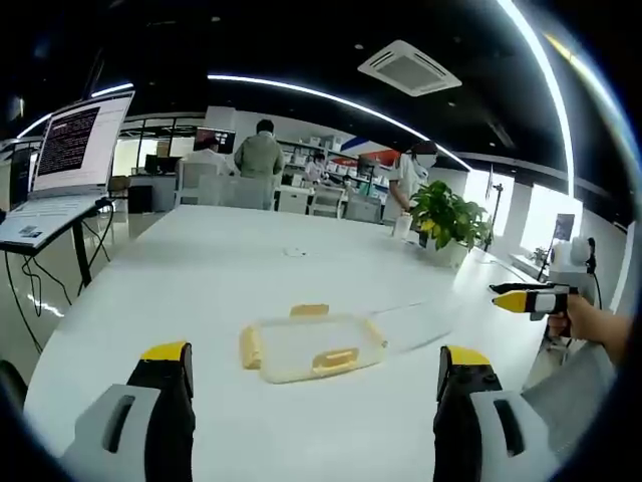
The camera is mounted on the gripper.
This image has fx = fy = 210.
What's the camera depth reading for point [395, 83]? Round it. Say it as you would aloud.

Two hundred twenty-six centimetres

Give me the depth of point [415, 132]. Round it. Say it as you would aloud.

Four hundred thirty-eight centimetres

Please tell me the depth of point [394, 149] as seen from the camera. Round it. Say it as you would aloud.

Six hundred forty-two centimetres

From the camera's viewpoint, is point [349, 102] closer in than point [310, 288]? Write 1 for yes and 0 for no.

0

Quick one: depth of point [223, 263]? Round it. Say it as you would aloud.

Forty-five centimetres

how far is point [223, 263] from point [310, 288] in real life
Round it. Say it as you would aloud.

Twenty-one centimetres

camera to point [296, 290] distance pls
Round it. Say it as you would aloud.

Forty-one centimetres

I want to know how far point [349, 102] is from point [296, 290]. Round it. Say it as you would aloud.

Four hundred eighty centimetres

